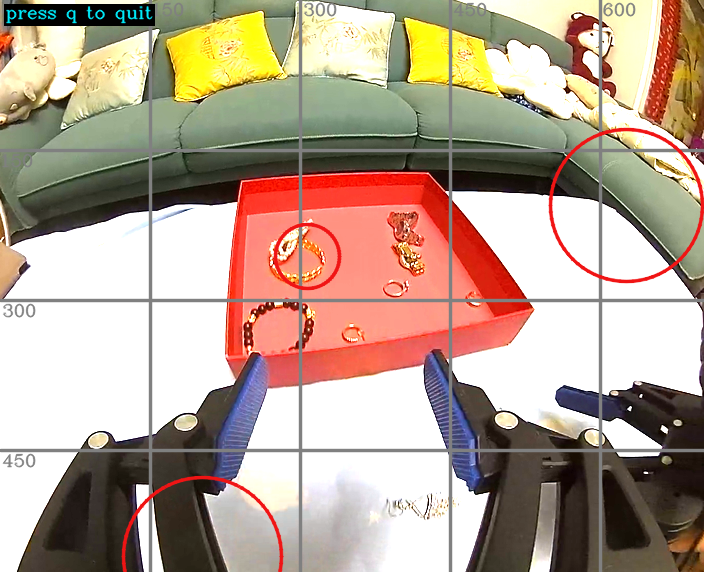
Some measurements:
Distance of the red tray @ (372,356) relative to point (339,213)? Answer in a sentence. Point (339,213) and the red tray @ (372,356) sit about 0.22 meters from each other.
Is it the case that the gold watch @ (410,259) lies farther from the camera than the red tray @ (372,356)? Yes.
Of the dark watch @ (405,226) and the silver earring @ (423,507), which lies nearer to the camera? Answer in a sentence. In this photo, of the dark watch @ (405,226) and the silver earring @ (423,507), the one closer to the camera is the silver earring.
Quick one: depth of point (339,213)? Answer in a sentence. From the look of it, point (339,213) is 0.39 meters from the camera.
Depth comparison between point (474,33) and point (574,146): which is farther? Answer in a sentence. Between point (574,146) and point (474,33), the one that lies farther from the camera is point (474,33).
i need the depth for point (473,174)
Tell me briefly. The z-distance from the camera to point (473,174) is 1.14 meters.
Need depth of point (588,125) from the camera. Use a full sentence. The distance between the camera and point (588,125) comes out to 1.08 meters.
